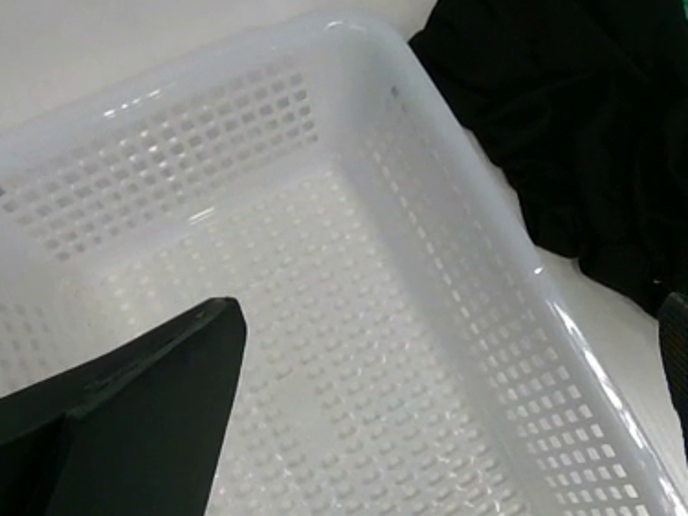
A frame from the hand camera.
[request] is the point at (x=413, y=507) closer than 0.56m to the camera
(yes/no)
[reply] Yes.
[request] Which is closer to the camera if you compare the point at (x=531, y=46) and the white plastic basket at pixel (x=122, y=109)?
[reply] The white plastic basket at pixel (x=122, y=109).
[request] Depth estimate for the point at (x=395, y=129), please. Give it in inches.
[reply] 15.2in.
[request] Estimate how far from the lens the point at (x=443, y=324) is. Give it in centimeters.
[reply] 42.3cm.
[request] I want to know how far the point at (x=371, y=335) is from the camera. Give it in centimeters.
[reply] 43.0cm.
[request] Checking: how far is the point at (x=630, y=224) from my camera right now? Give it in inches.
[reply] 16.1in.
